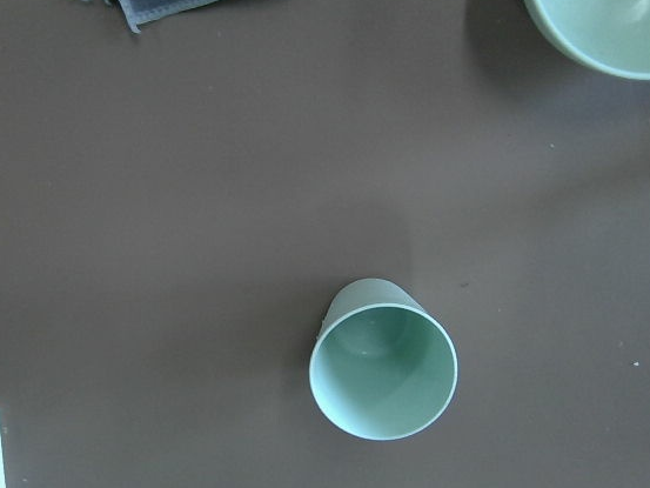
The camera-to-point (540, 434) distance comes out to 38.1 centimetres.
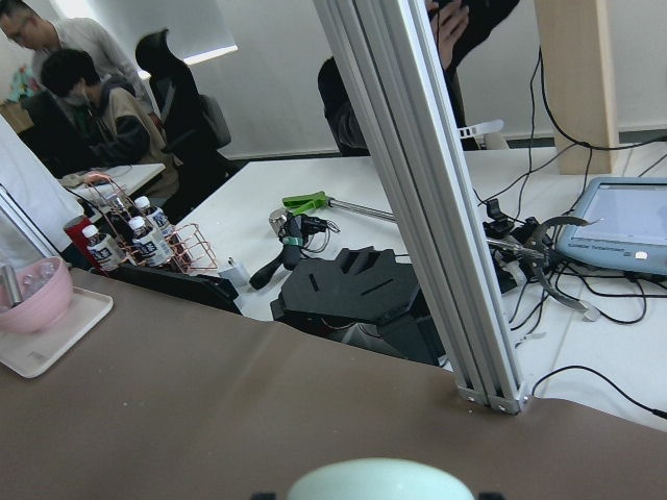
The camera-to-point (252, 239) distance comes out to 125.8 centimetres.
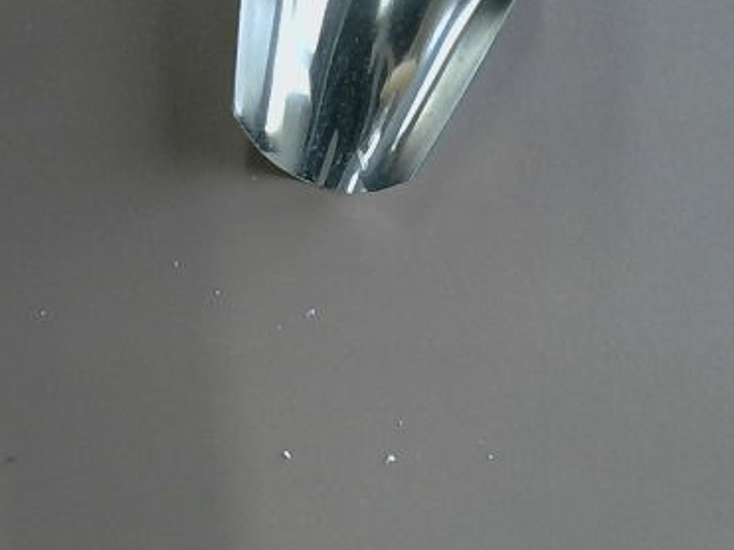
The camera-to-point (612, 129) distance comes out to 34.2 centimetres.
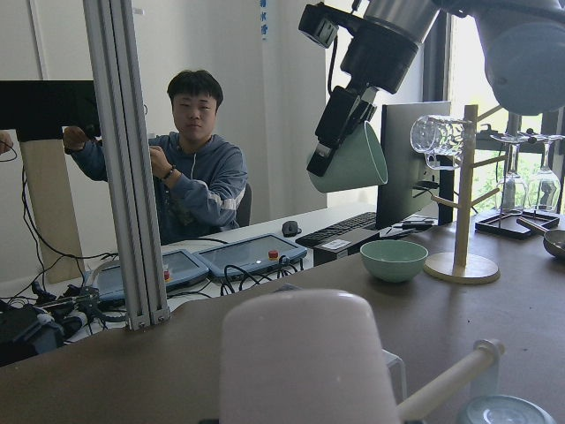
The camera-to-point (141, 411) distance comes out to 49.6 centimetres.
